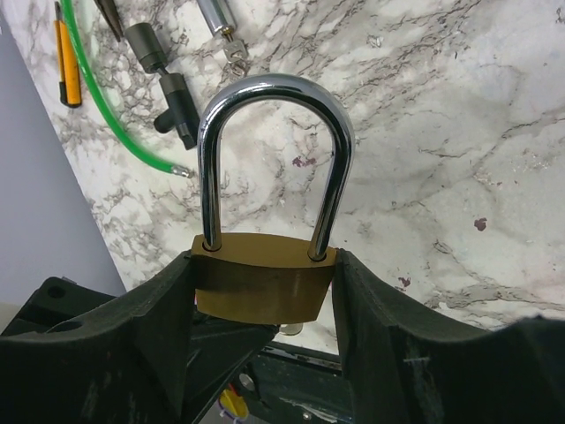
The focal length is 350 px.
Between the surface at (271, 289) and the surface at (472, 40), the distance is 18.3 cm.
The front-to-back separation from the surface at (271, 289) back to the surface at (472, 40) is 6.1 cm.
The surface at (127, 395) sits 8.0 cm from the camera.
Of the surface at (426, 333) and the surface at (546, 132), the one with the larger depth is the surface at (546, 132).
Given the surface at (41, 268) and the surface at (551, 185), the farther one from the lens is the surface at (41, 268).
